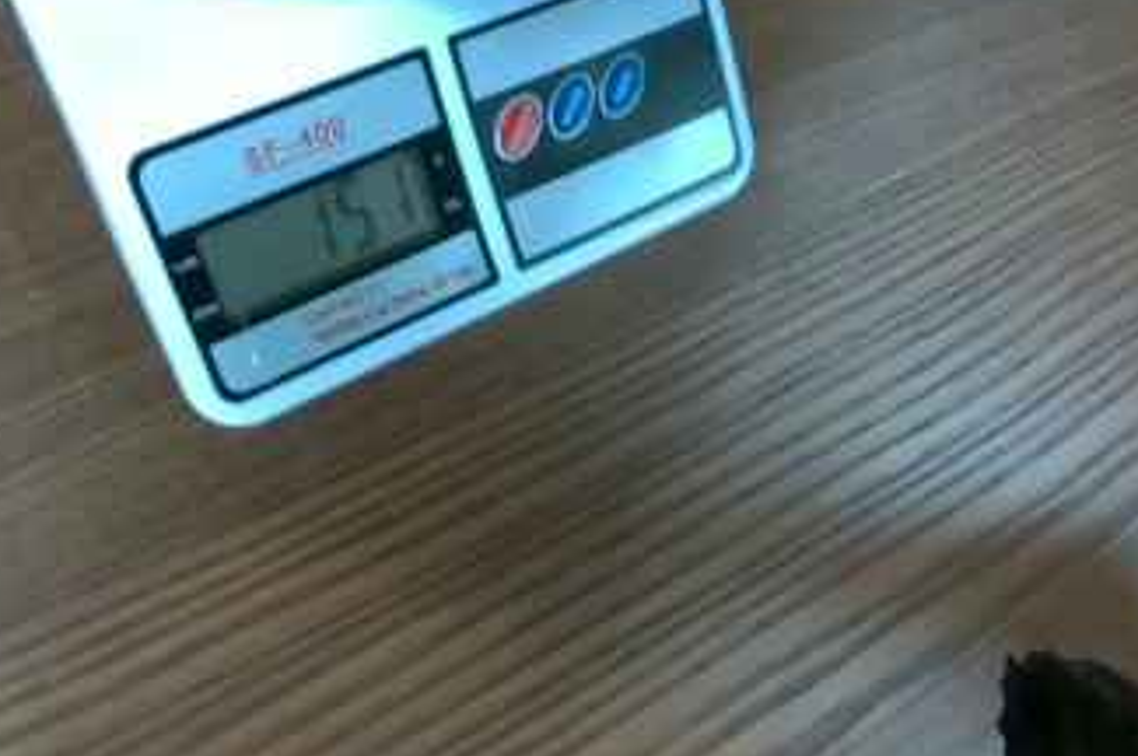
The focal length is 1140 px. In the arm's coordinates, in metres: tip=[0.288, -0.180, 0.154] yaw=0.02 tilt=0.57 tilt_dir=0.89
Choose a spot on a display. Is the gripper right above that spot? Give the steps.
Display: pixel (299, 246)
Going straight down, the gripper lands at: (209, 433)
Error right in the picture ≈ 0.017 m
Error up in the picture ≈ 0.042 m
Picture right, in the arm's axes = (cos(yaw), sin(yaw)) = (cos(0.02), sin(0.02)) = (1.000, 0.020)
Picture up, in the arm's axes = (-sin(yaw), cos(yaw)) = (-0.020, 1.000)
Move = error right * picture right + error up * picture up = 0.017 * (1.000, 0.020) + 0.042 * (-0.020, 1.000) = (0.016, 0.042) m
Goal = tip + move = (0.288, -0.180) + (0.016, 0.042) = (0.304, -0.138) m
Distance to move = sqrt(0.016^2 + 0.042^2) = 0.045 m
Lined up (within 0.02 m)? 0.045 >= 0.02, so no
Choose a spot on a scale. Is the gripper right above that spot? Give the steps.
Scale: pixel (390, 131)
Going straight down, the gripper lands at: (209, 433)
Error right in the picture ≈ 0.035 m
Error up in the picture ≈ 0.066 m
Picture right, in the arm's axes = (cos(yaw), sin(yaw)) = (cos(0.02), sin(0.02)) = (1.000, 0.020)
Picture up, in the arm's axes = (-sin(yaw), cos(yaw)) = (-0.020, 1.000)
Move = error right * picture right + error up * picture up = 0.035 * (1.000, 0.020) + 0.066 * (-0.020, 1.000) = (0.034, 0.067) m
Goal = tip + move = (0.288, -0.180) + (0.034, 0.067) = (0.322, -0.113) m
Distance to move = sqrt(0.034^2 + 0.067^2) = 0.075 m
Lined up (within 0.02 m)? 0.075 >= 0.02, so no
